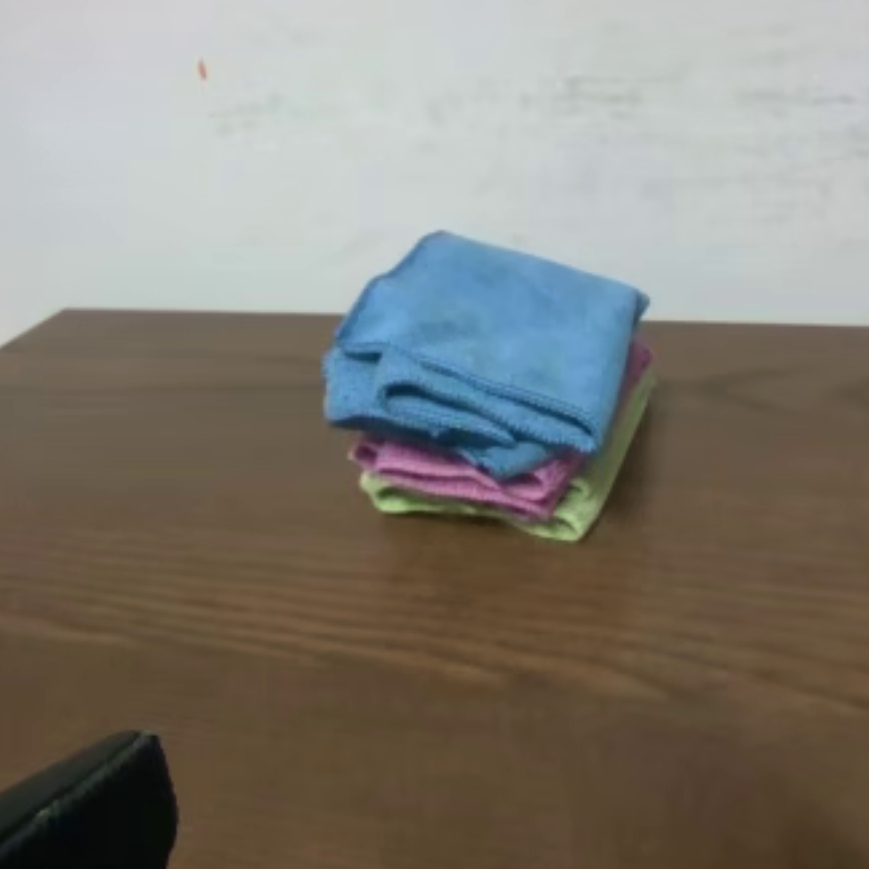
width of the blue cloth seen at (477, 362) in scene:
0.13 metres.
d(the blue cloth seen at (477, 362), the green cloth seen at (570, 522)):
0.09 metres.
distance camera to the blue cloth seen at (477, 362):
0.38 metres.
